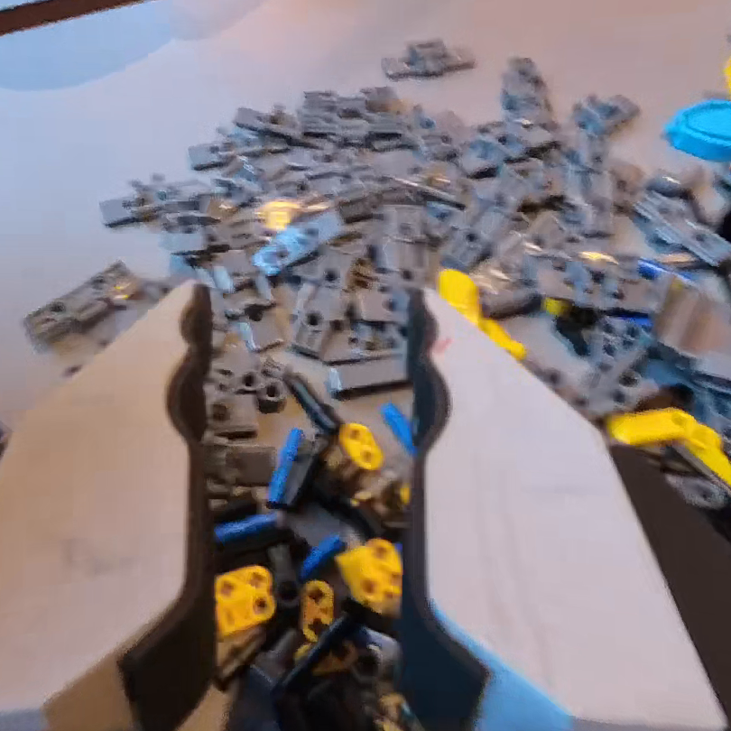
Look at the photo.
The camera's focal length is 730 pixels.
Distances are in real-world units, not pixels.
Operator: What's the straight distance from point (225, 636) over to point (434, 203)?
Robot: 16.3 cm.
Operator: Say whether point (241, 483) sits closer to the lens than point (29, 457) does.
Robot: No.
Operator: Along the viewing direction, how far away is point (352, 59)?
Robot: 31.6 cm.
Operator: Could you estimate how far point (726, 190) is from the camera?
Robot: 28.6 cm.
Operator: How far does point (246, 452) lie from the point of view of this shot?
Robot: 20.8 cm.
